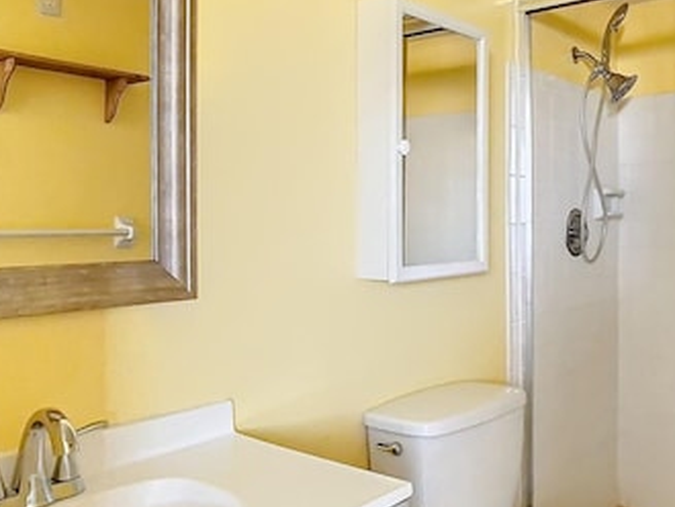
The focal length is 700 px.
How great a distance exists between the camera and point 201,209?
143cm

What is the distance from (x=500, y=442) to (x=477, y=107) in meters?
0.96

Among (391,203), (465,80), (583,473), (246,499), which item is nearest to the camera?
(246,499)

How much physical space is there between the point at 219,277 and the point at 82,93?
0.42 m

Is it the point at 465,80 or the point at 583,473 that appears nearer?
the point at 465,80

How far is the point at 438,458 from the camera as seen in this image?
1.62 m

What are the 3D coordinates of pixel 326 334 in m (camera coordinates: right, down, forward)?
(-0.02, 0.19, 1.68)

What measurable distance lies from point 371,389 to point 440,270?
1.22 ft

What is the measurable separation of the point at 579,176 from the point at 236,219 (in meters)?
1.57

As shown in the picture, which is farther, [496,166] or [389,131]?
[496,166]

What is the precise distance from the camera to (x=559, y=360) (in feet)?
8.06

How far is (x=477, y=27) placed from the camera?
2.03 metres

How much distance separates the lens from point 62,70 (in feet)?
4.13

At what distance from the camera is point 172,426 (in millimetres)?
1394

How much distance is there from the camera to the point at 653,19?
2.71 meters

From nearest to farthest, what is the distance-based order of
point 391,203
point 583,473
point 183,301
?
point 183,301 < point 391,203 < point 583,473

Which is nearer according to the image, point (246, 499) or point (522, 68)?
point (246, 499)

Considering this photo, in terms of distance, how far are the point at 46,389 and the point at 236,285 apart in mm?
394

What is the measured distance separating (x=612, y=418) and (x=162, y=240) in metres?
2.18

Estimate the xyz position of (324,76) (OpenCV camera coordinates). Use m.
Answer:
(-0.02, -0.41, 1.66)

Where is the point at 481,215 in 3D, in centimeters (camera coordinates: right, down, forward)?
(44, -11, 208)

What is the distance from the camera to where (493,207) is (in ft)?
7.16

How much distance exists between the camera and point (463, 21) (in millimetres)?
1996
